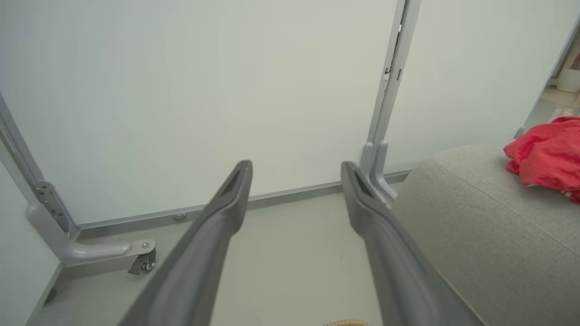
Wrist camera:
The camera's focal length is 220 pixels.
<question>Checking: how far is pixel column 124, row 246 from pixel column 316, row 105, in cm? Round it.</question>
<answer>Measured in 3D, the distance from pixel column 124, row 246 to pixel column 316, row 105 is 62cm.</answer>
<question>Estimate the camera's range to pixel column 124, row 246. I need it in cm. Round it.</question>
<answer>The depth of pixel column 124, row 246 is 54cm.</answer>
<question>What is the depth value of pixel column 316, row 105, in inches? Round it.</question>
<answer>From the lens, pixel column 316, row 105 is about 26in away.</answer>
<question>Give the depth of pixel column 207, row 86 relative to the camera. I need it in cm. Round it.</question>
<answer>The estimated depth of pixel column 207, row 86 from the camera is 53cm.</answer>
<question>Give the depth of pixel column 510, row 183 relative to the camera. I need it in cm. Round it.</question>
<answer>From the viewpoint of this photo, pixel column 510, row 183 is 41cm away.</answer>
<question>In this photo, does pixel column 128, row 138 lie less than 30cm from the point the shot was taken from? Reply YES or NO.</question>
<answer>NO</answer>
